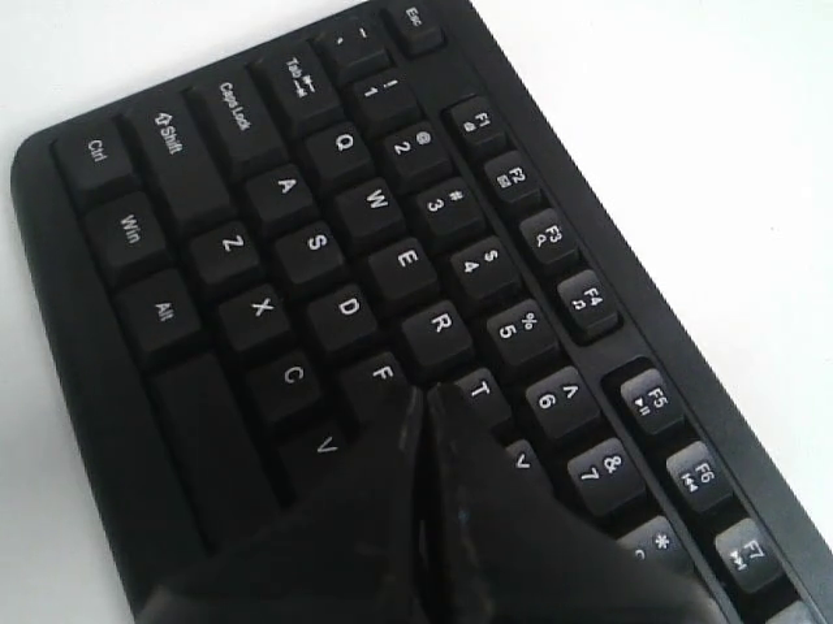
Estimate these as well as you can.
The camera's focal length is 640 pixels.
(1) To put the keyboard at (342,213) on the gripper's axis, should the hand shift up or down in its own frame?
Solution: up
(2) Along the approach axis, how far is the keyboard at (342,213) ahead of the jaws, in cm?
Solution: 6
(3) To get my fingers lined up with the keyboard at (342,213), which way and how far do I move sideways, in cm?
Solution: 2 to the left
